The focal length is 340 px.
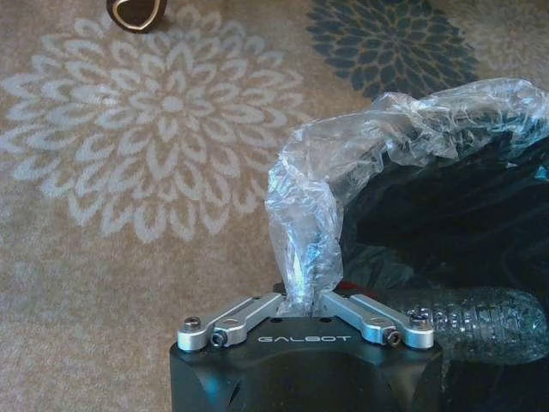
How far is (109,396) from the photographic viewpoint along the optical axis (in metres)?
0.362

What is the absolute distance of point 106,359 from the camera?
376 millimetres

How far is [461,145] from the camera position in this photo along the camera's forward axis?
19.1 cm

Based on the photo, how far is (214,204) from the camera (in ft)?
1.556

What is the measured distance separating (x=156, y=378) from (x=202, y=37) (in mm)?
540

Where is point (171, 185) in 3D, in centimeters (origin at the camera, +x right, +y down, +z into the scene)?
(-14.6, -3.5, 47.3)

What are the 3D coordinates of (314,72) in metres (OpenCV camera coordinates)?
(0.070, -0.252, 0.615)

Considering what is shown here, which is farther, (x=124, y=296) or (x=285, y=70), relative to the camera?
(x=285, y=70)

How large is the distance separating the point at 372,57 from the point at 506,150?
53.6 centimetres

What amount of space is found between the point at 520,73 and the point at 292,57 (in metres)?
0.534

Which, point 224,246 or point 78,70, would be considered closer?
point 224,246

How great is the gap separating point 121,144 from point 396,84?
0.506 meters

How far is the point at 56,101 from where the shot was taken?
486mm

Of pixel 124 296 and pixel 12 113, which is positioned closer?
pixel 124 296

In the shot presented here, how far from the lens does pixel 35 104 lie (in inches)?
18.83

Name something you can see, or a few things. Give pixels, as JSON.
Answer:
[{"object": "thin clear liner", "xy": [343, 164]}]

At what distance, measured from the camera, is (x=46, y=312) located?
38.1 cm

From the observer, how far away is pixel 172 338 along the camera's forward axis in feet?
1.305
